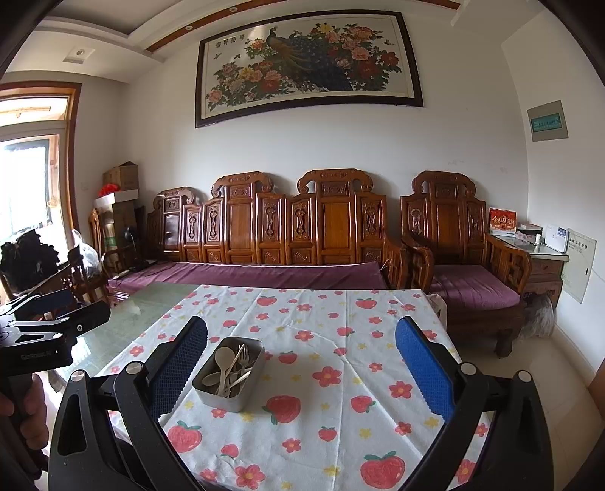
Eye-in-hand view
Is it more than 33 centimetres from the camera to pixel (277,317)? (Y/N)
Y
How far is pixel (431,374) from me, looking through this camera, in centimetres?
Around 7.6 centimetres
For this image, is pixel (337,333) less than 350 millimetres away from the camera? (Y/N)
N
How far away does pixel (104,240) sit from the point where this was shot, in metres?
Around 1.584 metres
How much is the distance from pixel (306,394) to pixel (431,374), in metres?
Around 0.465 metres
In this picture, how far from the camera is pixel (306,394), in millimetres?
Around 456 millimetres
